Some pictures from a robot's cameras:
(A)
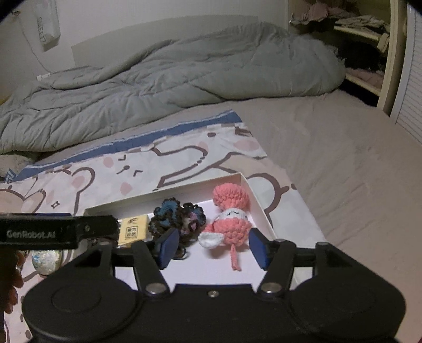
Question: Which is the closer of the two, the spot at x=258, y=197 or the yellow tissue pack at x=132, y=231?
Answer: The yellow tissue pack at x=132, y=231

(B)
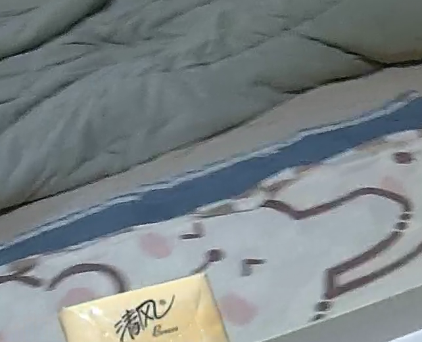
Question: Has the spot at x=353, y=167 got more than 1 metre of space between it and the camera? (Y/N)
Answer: N

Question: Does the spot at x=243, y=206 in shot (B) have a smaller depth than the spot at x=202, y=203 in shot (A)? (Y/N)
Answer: N

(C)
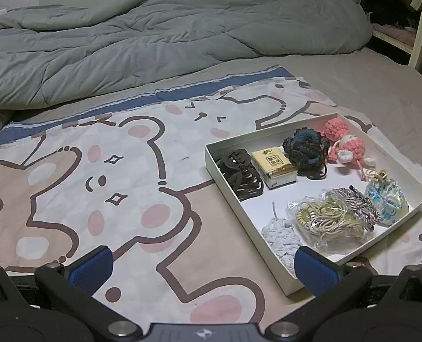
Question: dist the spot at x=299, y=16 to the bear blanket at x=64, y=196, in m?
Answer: Approximately 1.112 metres

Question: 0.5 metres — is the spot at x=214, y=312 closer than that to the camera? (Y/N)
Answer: Y

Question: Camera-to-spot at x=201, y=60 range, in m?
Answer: Approximately 0.839 metres

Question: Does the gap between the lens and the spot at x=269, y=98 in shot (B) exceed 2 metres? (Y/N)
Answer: N

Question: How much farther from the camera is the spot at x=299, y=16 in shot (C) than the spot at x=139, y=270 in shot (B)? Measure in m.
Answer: 0.501 metres

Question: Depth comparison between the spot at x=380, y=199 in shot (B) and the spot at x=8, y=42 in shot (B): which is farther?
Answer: The spot at x=8, y=42 in shot (B)

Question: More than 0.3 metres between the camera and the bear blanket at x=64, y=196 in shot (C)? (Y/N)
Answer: Y

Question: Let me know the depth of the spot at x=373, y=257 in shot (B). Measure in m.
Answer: Approximately 0.443 metres

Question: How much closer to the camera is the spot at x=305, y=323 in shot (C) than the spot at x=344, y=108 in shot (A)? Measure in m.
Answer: 0.590 metres

